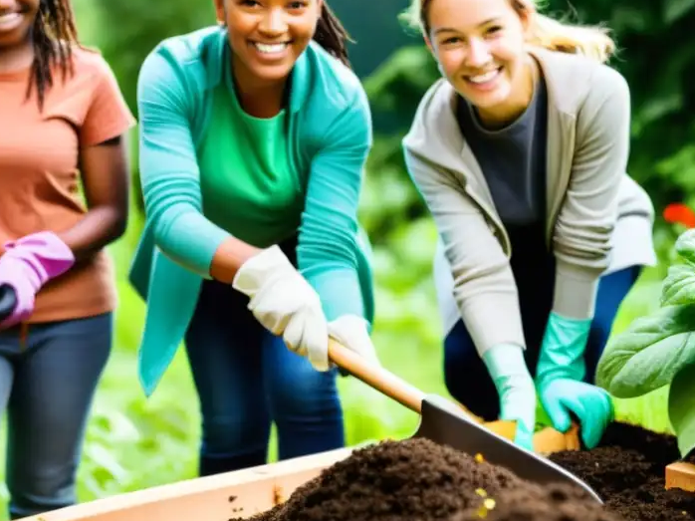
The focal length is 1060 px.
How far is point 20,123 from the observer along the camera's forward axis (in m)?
2.08

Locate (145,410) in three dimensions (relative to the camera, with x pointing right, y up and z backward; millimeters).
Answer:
(-726, -542, -3870)

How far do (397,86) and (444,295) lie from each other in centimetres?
367

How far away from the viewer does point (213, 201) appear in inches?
84.6

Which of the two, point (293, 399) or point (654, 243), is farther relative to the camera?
point (654, 243)

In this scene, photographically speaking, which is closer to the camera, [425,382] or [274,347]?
[274,347]

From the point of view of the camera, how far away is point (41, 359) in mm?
2092

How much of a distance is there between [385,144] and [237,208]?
4.14m

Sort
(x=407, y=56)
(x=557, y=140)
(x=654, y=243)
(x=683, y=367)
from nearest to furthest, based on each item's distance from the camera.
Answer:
(x=683, y=367), (x=557, y=140), (x=654, y=243), (x=407, y=56)

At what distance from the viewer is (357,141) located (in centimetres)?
210

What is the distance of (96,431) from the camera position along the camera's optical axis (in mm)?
3339

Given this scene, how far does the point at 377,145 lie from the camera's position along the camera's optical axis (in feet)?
20.4

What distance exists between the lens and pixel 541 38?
221cm

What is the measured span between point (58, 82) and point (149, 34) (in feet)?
15.5

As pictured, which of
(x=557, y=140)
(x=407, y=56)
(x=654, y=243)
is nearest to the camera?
(x=557, y=140)

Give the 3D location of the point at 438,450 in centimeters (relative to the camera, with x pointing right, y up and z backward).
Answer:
(12, -26, -145)

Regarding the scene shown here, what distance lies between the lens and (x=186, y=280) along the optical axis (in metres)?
2.15

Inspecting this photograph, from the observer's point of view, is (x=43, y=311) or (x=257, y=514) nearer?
(x=257, y=514)

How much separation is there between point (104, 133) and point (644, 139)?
9.41ft

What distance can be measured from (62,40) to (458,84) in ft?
2.68

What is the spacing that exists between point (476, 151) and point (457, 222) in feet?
0.51

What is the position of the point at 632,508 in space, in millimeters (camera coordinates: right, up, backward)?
(439, -382, -1624)

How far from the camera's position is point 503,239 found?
2.17 metres
